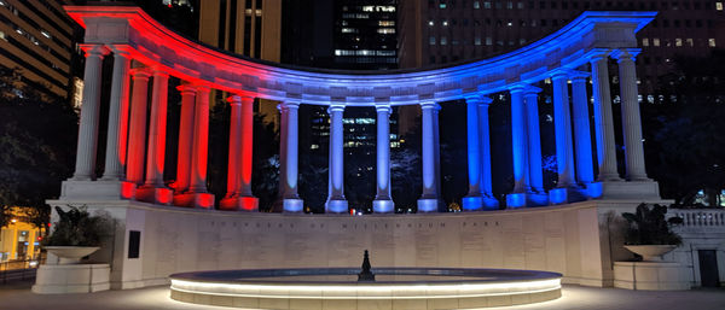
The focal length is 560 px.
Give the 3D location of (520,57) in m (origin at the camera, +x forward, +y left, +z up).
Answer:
(53.50, -15.02, 9.32)

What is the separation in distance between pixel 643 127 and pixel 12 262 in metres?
85.6

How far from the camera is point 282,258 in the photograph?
53.5m

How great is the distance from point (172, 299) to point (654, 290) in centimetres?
2974

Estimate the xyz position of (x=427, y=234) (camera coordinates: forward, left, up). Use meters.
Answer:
(54.66, -6.29, -7.76)

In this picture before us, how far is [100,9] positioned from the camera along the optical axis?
41906 mm

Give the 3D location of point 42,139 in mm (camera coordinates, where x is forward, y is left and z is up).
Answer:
(52875, 30077, 1478)

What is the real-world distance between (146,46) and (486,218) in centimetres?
3309

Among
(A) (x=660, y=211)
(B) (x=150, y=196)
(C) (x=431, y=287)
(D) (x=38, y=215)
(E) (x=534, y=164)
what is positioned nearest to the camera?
(C) (x=431, y=287)

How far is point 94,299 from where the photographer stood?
32.0 metres

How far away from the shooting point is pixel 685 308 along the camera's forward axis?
27.0 m

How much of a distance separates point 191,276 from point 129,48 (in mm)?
20926

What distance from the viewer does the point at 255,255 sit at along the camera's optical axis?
52406mm

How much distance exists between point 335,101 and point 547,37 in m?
23.1

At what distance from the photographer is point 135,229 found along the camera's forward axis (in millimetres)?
40469

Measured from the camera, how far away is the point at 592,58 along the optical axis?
4544 centimetres

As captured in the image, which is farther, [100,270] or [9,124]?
[9,124]

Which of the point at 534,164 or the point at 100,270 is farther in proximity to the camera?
the point at 534,164

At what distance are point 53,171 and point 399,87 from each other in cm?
3599

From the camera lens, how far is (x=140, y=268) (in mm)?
40875

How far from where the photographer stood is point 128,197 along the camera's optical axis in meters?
41.3

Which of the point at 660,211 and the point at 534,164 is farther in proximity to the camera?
the point at 534,164

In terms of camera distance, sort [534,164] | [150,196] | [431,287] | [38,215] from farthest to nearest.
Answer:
[38,215] > [534,164] > [150,196] > [431,287]
